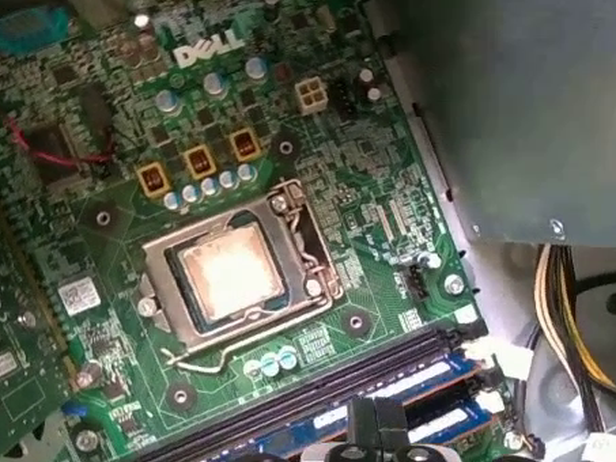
Operator: For a 11 cm opening, is the processor socket at (234,277) narrow enough? (yes/no)
Robot: yes
